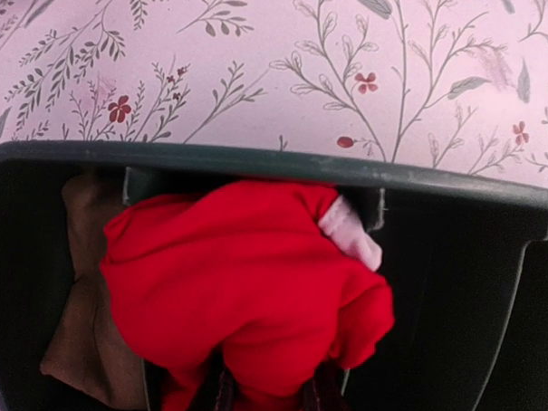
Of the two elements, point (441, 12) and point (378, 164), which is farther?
point (441, 12)

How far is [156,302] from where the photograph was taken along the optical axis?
0.223ft

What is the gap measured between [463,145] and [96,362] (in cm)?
21.2

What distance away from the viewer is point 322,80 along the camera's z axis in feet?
0.464

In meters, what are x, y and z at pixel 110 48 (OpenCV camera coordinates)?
(-0.090, -0.088, 0.140)

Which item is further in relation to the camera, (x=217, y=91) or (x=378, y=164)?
(x=217, y=91)

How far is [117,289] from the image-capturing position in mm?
69

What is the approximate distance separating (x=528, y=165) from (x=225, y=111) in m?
0.180

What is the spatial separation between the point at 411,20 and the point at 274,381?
0.584ft

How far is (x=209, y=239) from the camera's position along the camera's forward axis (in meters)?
0.071

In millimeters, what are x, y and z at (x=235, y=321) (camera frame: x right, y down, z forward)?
(-9, 27, 67)

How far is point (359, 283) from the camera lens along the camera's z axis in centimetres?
7.5

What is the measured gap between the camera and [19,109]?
0.471 ft

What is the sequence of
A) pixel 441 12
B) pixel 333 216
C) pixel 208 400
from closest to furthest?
pixel 208 400, pixel 333 216, pixel 441 12

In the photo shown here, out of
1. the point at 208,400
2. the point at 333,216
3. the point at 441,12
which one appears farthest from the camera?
the point at 441,12

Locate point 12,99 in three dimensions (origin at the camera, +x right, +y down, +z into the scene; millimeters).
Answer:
(-171, -70, 143)

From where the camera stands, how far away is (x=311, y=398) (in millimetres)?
62

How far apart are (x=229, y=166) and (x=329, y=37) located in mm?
115

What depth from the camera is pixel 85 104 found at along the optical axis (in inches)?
5.64

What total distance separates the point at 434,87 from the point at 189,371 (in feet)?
0.546

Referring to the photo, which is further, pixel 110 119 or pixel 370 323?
pixel 110 119

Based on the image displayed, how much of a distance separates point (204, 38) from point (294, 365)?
0.491ft

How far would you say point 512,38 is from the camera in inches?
5.37
